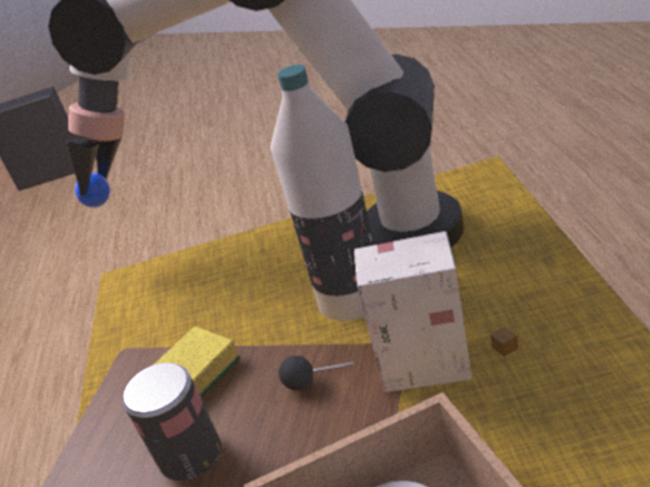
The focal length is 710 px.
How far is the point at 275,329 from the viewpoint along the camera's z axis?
910mm

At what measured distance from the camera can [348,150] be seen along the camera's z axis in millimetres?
792

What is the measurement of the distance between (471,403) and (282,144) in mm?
336

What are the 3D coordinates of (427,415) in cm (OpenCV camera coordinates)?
(9.4, 15.7, 65.8)

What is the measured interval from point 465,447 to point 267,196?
6.187 feet

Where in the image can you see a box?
(413, 312)

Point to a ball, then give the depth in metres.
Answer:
(95, 192), 1.018 metres

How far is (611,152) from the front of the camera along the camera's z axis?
7.190 feet

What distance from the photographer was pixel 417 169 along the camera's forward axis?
36.01 inches

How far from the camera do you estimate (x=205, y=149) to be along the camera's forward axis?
2905 mm

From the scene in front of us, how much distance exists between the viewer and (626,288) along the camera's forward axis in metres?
1.711

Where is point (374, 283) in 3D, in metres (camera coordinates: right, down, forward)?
(0.048, 0.038, 0.696)

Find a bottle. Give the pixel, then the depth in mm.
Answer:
[321,193], 790 mm

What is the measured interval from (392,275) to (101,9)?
0.506m

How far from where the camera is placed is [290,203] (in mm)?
819

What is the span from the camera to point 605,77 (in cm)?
258.5
